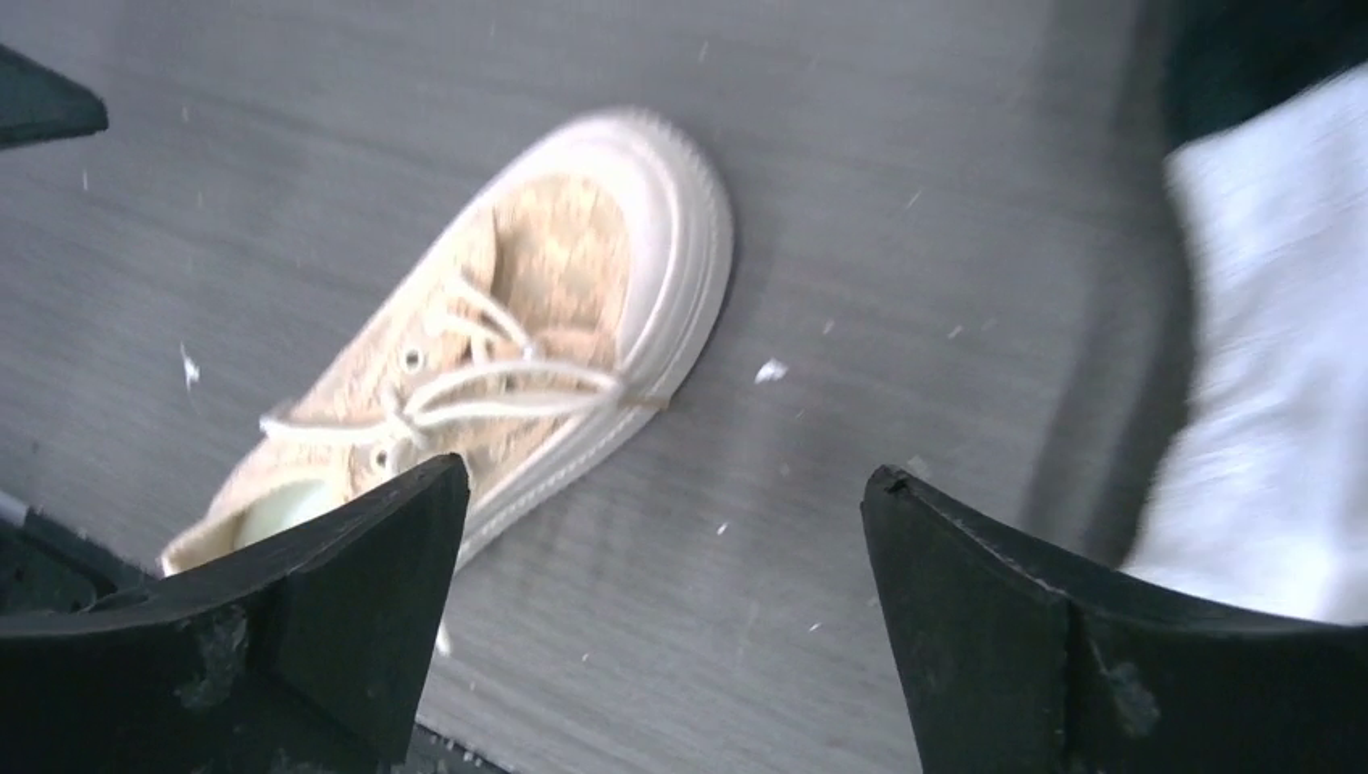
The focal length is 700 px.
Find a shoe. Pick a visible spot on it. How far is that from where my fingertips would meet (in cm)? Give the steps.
Where the fingertips would meet: pixel (661, 480), depth ≈ 14.9 cm
Shoe: pixel (525, 350), depth ≈ 23.3 cm
Ahead = object depth − fingertip depth = 23.3 − 14.9 = 8.4 cm
Right of the fingertips ≈ -4.7 cm
Down from the fingertips ≈ -3.3 cm
Distance = √(ahead² + right² + down²) = √(8.4² + (-4.7)² + (-3.3)²) = 10.2 cm
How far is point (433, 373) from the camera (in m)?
0.241
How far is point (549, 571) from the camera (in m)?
0.285
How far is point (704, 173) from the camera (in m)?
0.240
